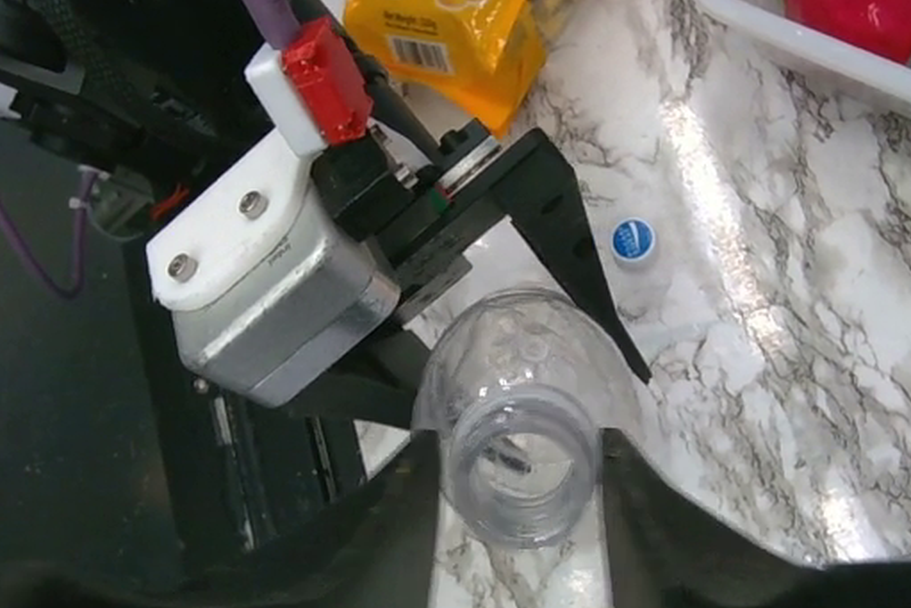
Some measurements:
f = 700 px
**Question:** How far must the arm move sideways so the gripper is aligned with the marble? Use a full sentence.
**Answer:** The sideways correction needed to align the end effector with the marble is 19.7 centimeters to the right.

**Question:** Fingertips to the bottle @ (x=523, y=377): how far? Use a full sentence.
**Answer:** Measured at the fingertips, my distance to the bottle @ (x=523, y=377) is 1.5 centimeters.

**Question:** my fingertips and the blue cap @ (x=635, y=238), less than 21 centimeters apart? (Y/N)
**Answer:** N.

